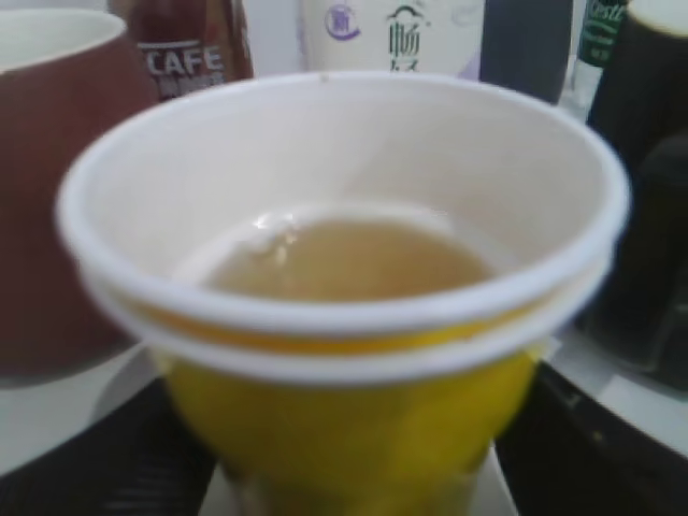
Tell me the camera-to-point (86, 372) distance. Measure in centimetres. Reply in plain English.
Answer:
Approximately 15.0 cm.
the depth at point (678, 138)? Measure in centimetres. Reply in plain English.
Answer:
The depth is 11.3 cm.
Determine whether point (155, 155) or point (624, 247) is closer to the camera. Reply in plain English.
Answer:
The closer one is point (155, 155).
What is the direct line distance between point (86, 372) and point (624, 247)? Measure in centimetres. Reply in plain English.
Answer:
I get 14.3 cm.
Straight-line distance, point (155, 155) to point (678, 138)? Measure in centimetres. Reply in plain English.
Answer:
~10.6 cm
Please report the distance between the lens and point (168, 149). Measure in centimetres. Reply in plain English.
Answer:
It's roughly 9.0 cm from the lens.
